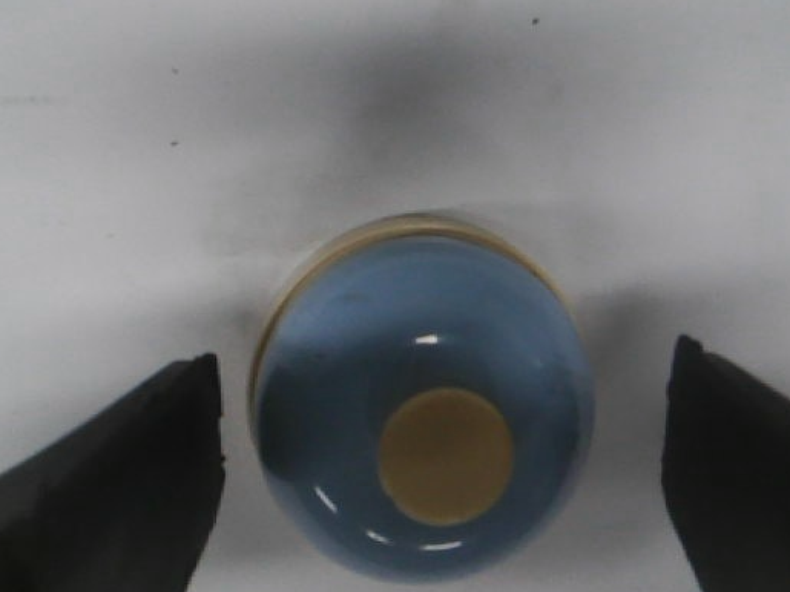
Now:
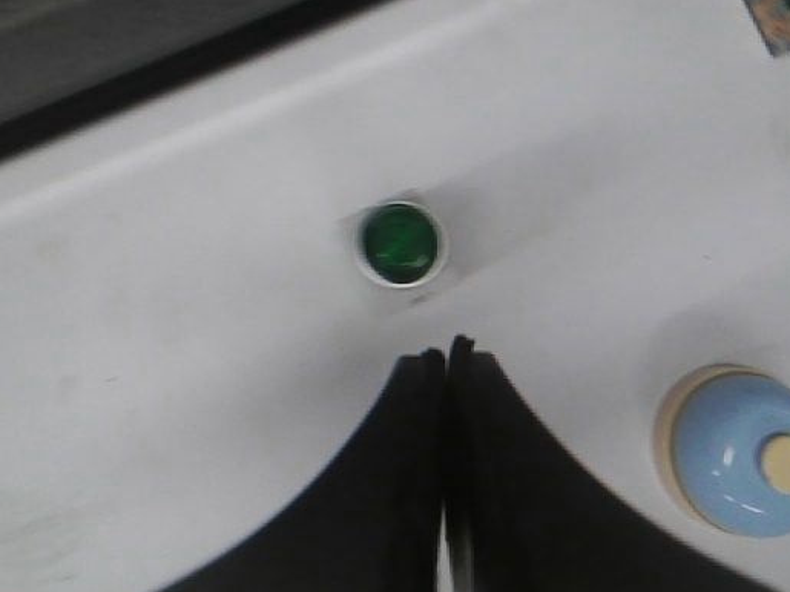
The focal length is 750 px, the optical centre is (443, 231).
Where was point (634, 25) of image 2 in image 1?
out of view
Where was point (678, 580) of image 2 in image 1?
on the gripper
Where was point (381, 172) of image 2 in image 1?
out of view
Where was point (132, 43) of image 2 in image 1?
out of view
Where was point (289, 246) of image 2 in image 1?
out of view
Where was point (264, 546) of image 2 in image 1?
on the gripper
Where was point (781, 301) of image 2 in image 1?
out of view
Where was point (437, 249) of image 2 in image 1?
out of view
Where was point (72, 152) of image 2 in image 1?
out of view
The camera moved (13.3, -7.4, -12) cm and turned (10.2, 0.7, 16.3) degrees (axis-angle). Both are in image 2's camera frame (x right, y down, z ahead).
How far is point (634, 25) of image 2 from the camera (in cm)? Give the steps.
Same point in image 1: out of view, so can't triangulate
Depth by eye ≈ 31.9 cm
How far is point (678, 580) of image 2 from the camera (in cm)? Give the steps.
Same point in image 1: it moves with the camera, so can't triangulate
Depth by eye ≈ 6.2 cm
